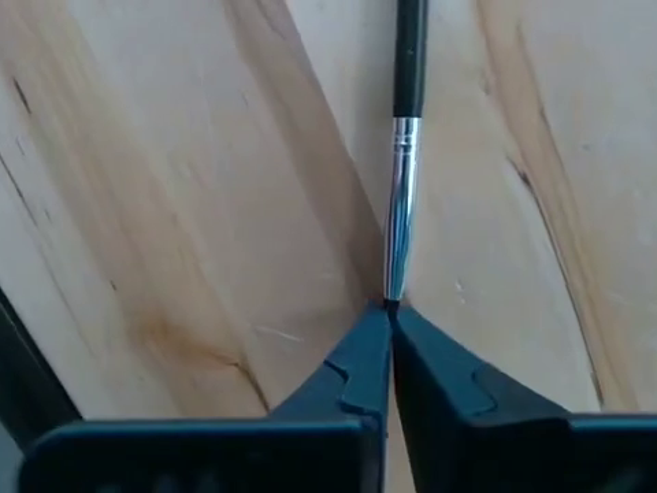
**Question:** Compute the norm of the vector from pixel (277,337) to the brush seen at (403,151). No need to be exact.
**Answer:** 2 in

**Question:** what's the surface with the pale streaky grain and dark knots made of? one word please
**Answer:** wood

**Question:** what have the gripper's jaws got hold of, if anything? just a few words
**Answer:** the tip of a thin paintbrush

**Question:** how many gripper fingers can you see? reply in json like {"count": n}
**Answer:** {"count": 2}

